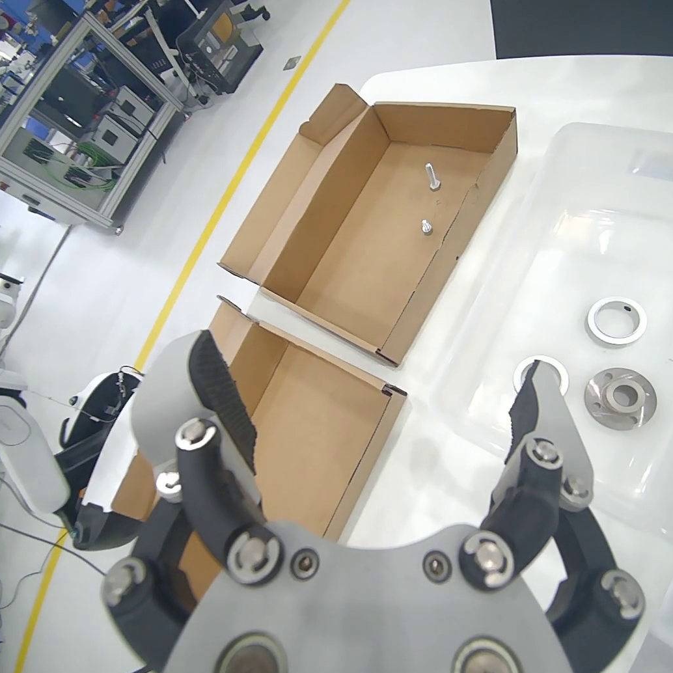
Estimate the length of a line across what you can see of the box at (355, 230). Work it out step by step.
True span ≈ 33.1 cm
Edge pixels: (307, 317), (427, 103)
Apparent span = sqrt((427 - 307)^2 + (317 - 103)^2) = 245 px
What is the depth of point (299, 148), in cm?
61.7
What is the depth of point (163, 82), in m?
2.36
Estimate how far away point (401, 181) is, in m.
0.46
